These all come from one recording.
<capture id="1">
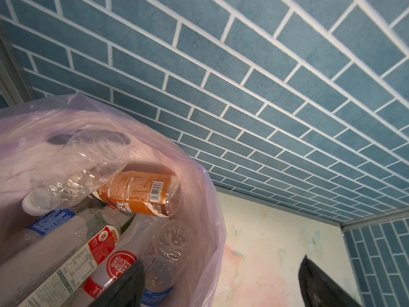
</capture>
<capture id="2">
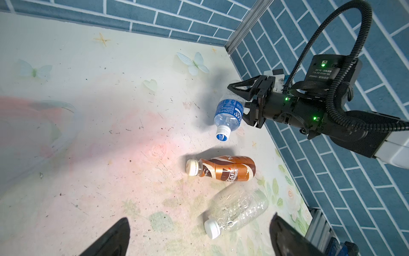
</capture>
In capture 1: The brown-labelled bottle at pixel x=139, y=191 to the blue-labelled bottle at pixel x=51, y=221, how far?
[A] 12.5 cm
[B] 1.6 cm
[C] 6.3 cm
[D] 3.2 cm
[A]
